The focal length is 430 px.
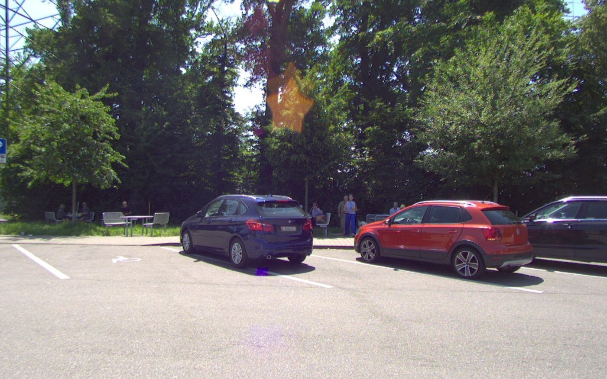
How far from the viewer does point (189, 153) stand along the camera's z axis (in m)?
26.0

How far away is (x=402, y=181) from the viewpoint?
2612 cm

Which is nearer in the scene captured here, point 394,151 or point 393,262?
point 393,262

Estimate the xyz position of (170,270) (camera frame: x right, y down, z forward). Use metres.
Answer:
(-2.72, 1.59, 8.52)

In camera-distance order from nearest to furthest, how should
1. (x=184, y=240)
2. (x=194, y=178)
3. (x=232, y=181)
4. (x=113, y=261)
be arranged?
1. (x=113, y=261)
2. (x=184, y=240)
3. (x=232, y=181)
4. (x=194, y=178)

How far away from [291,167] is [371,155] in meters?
9.03

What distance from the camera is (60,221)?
17.8 meters

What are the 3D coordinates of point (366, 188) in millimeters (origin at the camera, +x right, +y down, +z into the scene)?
(3664, -49, 26124)

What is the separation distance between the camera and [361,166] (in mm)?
26264

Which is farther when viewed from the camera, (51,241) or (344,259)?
(51,241)

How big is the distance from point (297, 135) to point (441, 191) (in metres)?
9.37

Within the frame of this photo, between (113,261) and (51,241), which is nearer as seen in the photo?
(113,261)

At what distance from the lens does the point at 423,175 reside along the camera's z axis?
2430 cm

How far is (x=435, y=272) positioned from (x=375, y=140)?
57.3 ft

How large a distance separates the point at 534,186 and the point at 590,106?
433 centimetres

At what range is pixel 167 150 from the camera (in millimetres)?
25611

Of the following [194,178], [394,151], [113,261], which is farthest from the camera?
[194,178]

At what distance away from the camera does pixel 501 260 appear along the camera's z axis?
327 inches

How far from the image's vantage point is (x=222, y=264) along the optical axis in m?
9.45

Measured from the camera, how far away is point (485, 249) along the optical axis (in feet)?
27.4

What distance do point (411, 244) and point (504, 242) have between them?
1843 millimetres

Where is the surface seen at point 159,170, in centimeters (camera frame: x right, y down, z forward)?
(-857, -110, 2492)

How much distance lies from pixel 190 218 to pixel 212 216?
3.76ft
